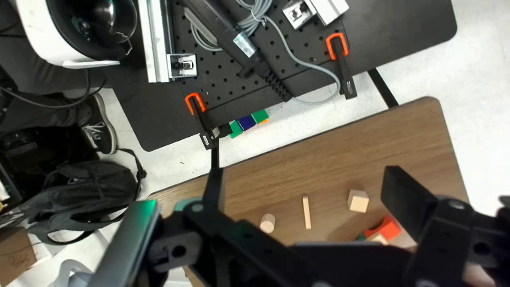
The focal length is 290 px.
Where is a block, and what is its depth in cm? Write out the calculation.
Location: (358, 196)
Edges: (356, 211), (360, 191)
Apparent size = √((360 − 356)² + (211 − 191)²) = 20 px
Physical size ≈ 4.2 cm
Depth = focal length × physical size / apparent size = 290 × 4.2 / 20 = 60.9 cm
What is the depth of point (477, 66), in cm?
101.0
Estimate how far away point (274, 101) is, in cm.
53.2
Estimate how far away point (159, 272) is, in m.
0.107
